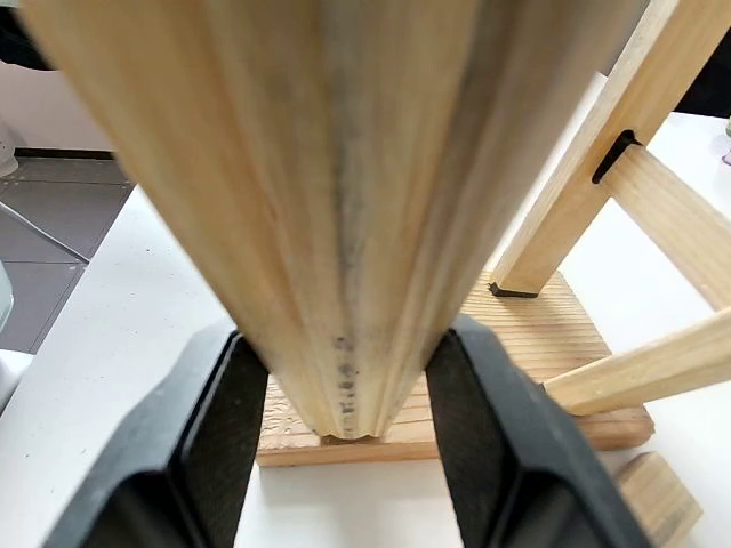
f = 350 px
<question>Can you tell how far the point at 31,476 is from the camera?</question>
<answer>17.6cm</answer>
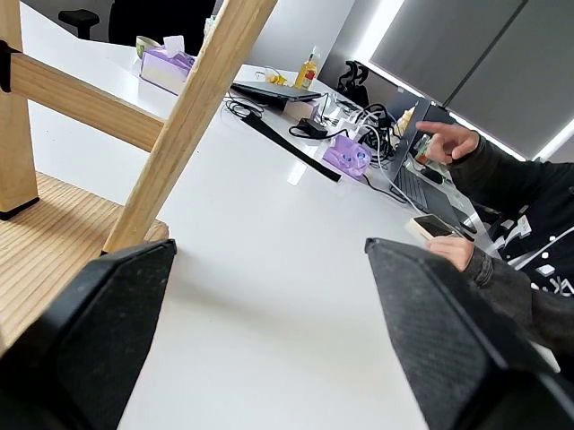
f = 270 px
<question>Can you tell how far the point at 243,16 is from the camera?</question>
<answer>13.3cm</answer>
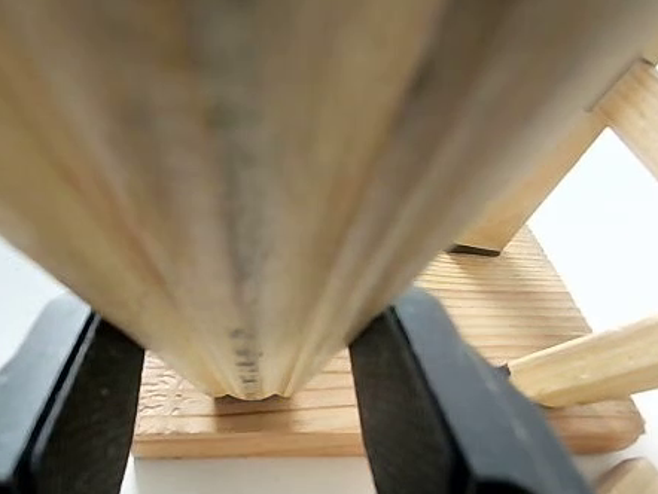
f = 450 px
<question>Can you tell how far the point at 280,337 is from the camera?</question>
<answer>7.5cm</answer>
